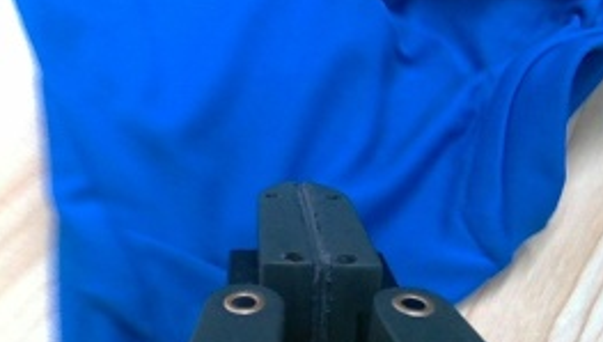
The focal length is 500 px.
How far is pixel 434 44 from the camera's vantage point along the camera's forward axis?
178 millimetres

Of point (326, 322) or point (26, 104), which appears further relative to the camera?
point (26, 104)

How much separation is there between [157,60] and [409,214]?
100mm

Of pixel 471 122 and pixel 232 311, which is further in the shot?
pixel 471 122

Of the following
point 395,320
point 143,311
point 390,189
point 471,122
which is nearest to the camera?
point 395,320

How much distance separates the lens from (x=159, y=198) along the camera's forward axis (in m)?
0.138

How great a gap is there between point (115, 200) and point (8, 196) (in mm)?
38

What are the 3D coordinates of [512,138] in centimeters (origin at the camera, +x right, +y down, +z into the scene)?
(5.8, -0.9, 14.4)

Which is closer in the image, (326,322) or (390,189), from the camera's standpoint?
(326,322)

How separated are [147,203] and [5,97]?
0.075m

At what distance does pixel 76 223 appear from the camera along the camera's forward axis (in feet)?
0.447

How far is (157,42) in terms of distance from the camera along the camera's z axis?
17.6 centimetres

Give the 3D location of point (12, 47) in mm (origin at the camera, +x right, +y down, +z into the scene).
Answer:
(-108, -46, 178)

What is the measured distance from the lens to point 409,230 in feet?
0.428

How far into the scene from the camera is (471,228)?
5.09 inches

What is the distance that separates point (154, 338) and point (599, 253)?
0.118 metres

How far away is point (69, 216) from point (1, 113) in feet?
0.172

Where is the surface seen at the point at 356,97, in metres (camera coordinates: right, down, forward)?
(0.017, -0.024, 0.165)

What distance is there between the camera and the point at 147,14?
0.598ft

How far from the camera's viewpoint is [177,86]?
6.49 inches

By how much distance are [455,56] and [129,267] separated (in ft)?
0.415

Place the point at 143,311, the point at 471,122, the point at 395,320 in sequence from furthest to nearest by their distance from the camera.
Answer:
the point at 471,122 > the point at 143,311 > the point at 395,320

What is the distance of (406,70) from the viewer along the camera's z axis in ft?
0.568
